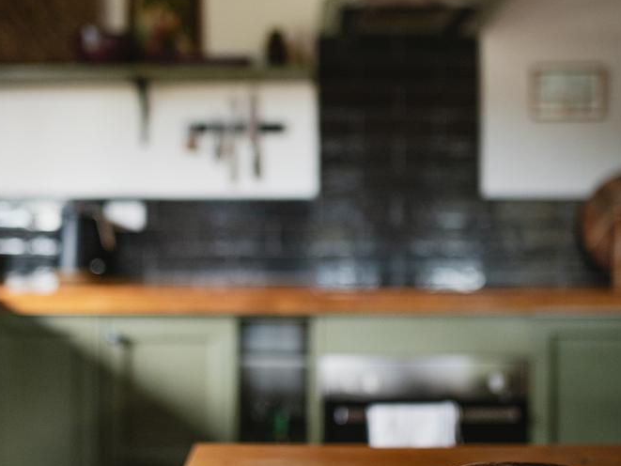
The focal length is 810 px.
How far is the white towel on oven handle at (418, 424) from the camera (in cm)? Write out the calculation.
Endpoints: (366, 427), (459, 424)
Real size ~ 29.5 cm
Apparent size = sqrt((459 - 366)**2 + (427 - 424)**2) = 93 px
Distance from the camera = focal length * real size / apparent size = 810 * 29.5 / 93 = 256.9 cm
